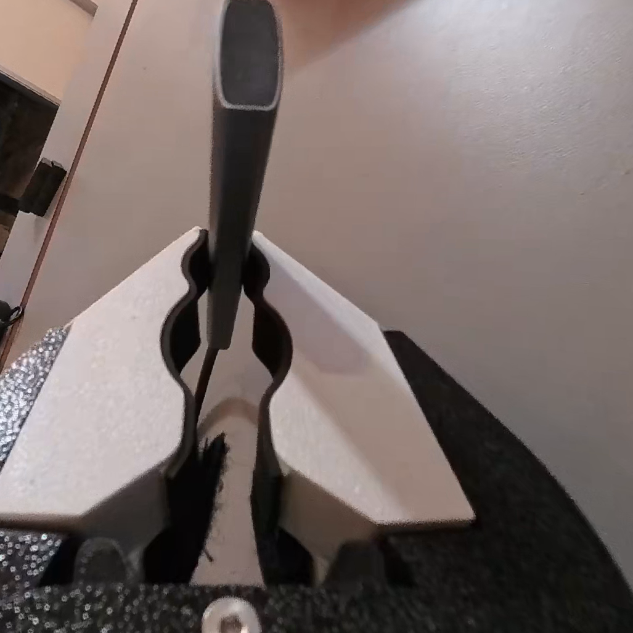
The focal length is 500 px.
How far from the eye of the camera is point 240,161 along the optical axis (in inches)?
2.91

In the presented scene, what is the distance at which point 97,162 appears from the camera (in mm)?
407

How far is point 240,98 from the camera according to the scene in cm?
6.4

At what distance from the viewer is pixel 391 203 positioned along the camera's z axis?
0.177 m

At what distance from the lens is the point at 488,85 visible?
0.545ft

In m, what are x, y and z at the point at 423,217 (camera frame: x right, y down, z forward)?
(0.032, -0.033, 0.167)

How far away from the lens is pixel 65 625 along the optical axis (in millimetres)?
48

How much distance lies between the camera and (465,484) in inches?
2.93

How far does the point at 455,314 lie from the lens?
0.150 metres

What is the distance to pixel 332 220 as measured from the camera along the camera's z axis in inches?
7.58
